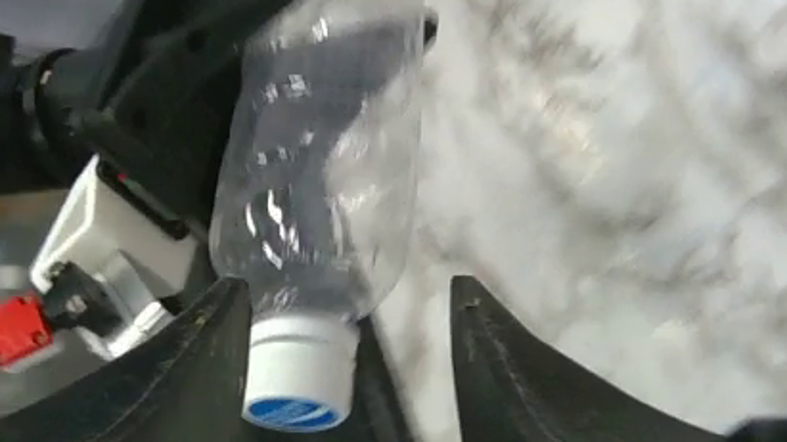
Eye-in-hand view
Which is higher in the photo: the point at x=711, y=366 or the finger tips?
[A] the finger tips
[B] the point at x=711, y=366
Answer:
A
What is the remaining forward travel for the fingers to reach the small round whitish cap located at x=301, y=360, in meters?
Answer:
0.015m
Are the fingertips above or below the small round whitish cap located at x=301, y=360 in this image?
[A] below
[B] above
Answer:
B
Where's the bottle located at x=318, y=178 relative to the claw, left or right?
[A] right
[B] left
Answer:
B
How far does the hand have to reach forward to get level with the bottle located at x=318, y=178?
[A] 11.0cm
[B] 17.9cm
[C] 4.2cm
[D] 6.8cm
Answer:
D
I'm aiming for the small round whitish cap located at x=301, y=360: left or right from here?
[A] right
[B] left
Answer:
B
